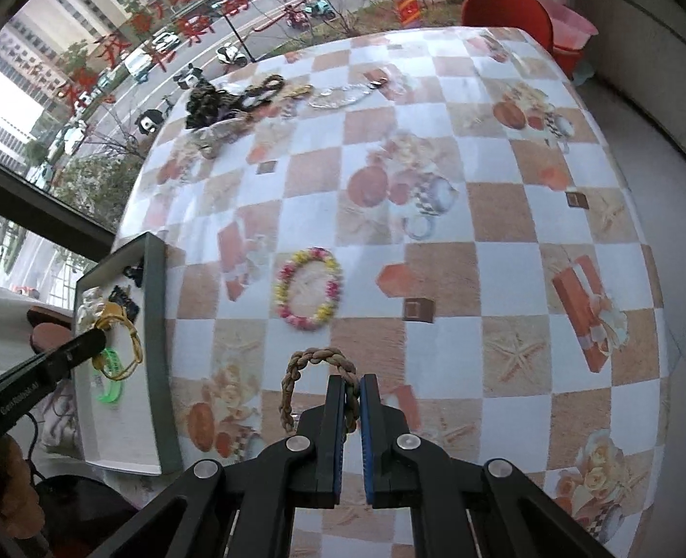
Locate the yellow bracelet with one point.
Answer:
(129, 340)

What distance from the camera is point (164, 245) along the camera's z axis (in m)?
0.353

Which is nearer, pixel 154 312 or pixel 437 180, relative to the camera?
pixel 437 180

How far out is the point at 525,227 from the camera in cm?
24.0

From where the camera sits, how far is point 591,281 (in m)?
0.204

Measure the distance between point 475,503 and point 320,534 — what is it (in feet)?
0.753

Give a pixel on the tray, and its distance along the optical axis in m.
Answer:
(156, 318), 0.301 m

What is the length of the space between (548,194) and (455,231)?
0.115 metres

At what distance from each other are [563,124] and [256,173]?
393 millimetres

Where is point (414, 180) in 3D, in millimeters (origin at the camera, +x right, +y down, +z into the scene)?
(72, -100, 286)

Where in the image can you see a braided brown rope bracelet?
(300,362)

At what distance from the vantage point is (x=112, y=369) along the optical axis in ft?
0.988

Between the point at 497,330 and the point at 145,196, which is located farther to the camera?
the point at 145,196

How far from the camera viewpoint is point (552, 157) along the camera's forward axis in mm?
253

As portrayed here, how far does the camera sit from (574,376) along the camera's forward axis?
0.608 ft

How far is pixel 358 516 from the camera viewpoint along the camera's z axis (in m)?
0.195

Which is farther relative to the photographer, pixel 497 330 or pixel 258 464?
pixel 497 330

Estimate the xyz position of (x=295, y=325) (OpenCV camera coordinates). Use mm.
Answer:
(-44, 43, 269)

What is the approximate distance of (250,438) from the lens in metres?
0.244

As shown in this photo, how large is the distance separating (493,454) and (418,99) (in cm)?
39.8
